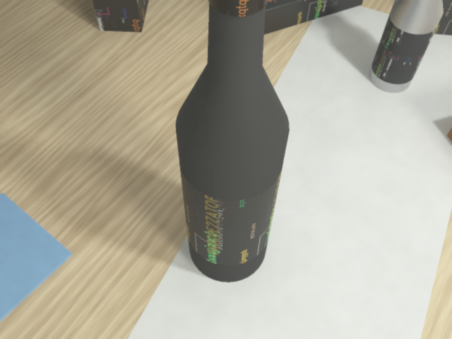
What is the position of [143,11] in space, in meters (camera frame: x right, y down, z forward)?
(-0.113, -0.214, 0.652)

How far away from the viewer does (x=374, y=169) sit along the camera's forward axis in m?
0.53

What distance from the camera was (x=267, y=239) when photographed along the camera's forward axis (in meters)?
0.42

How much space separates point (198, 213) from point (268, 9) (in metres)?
0.36

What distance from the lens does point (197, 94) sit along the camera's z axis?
0.944 feet

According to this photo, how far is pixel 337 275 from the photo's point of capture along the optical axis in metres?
0.46

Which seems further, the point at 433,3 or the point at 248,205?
the point at 433,3

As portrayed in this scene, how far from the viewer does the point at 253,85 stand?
27.2 cm

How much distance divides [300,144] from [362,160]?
0.07 metres

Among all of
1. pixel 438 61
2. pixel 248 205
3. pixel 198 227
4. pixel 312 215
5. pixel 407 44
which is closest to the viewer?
pixel 248 205

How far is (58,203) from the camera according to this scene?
0.50 m

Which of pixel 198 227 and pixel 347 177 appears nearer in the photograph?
pixel 198 227

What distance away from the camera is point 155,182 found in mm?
514

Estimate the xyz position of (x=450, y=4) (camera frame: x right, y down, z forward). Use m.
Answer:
(0.288, -0.212, 0.617)

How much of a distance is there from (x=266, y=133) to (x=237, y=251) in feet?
0.45

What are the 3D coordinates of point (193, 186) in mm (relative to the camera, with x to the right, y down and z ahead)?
(-23, 12, 334)

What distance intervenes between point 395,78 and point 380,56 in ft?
0.10

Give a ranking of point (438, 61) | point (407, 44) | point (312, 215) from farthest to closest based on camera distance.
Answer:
point (438, 61), point (407, 44), point (312, 215)

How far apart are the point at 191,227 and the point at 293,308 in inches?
5.00

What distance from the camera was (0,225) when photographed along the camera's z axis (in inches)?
18.80

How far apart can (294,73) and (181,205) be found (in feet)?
0.77

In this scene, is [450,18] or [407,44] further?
[450,18]

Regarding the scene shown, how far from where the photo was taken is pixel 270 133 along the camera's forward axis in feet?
0.97
